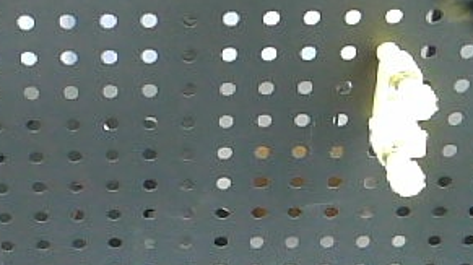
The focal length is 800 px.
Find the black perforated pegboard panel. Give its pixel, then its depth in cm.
(4, 67), 31.5 cm
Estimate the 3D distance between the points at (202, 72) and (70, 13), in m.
0.058
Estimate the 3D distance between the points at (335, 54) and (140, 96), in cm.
8.0
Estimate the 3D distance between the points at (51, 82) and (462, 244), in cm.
20.0
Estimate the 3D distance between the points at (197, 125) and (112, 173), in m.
0.042
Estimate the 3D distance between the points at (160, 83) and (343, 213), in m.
0.104
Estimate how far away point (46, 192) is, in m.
0.343
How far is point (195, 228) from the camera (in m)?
0.354
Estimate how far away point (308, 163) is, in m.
0.339
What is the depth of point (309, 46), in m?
0.313
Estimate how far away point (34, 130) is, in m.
0.328
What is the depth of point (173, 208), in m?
0.349
